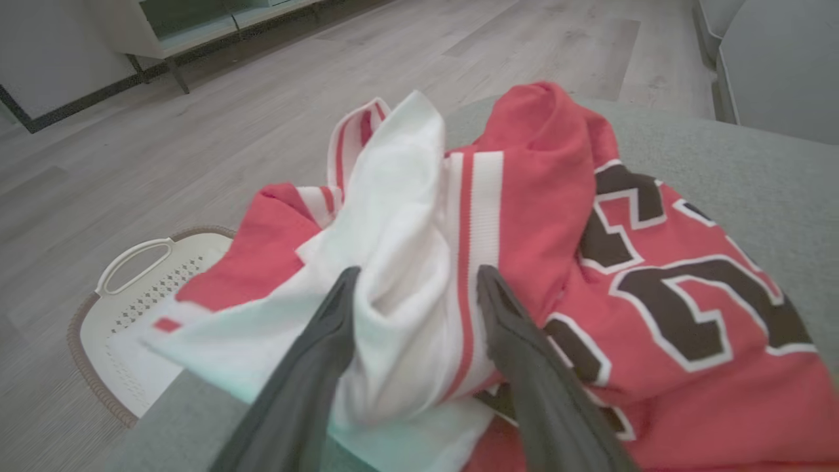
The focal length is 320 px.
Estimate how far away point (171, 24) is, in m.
1.179
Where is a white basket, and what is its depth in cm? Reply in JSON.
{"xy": [126, 381], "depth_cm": 37.3}
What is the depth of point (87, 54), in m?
1.170
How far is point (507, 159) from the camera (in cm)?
10.7
